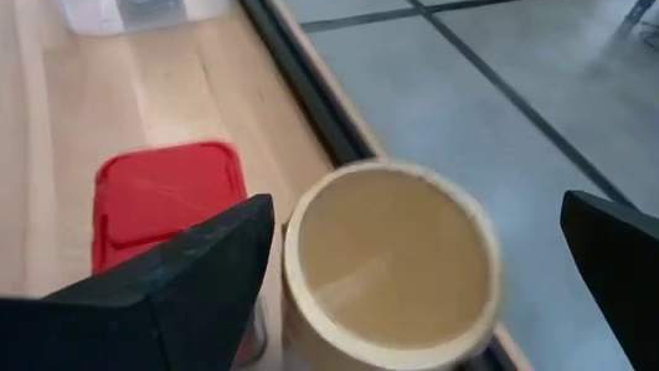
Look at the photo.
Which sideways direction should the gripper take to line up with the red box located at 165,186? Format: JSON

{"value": "left"}

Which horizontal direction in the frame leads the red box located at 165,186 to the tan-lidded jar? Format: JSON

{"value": "right"}

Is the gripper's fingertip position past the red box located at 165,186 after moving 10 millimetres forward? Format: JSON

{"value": false}

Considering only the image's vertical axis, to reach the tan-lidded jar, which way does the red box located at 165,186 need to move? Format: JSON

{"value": "down"}

